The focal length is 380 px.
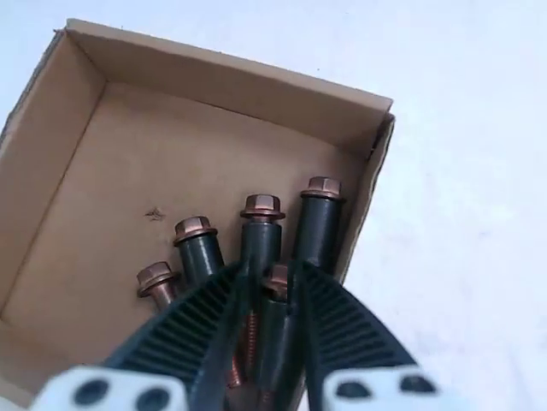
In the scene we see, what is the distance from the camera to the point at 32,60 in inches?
8.66

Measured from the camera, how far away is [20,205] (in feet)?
0.601

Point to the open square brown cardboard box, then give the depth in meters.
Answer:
(231,81), 0.166 meters

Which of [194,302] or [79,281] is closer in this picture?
[194,302]

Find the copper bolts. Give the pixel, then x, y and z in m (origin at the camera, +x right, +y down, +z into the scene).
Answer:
(322, 186), at (0.017, -0.008, 0.160)

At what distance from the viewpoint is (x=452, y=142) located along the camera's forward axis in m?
0.180

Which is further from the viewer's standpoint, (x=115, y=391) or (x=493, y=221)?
(x=493, y=221)

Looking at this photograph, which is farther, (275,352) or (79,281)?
(79,281)

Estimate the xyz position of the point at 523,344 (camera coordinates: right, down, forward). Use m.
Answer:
(0.100, 0.057, 0.158)

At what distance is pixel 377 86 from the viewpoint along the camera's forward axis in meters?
0.191

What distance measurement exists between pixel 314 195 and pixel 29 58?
18.7 cm

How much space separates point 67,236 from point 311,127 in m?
0.131

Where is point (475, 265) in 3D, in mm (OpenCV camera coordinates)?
(84, 25, 167)

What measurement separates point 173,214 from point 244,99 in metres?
0.064

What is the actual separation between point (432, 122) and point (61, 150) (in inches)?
7.19

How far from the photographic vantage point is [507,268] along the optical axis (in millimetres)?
165

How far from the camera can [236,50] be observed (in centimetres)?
20.4

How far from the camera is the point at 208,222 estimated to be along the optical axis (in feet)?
0.559

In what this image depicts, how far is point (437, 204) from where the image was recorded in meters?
0.174
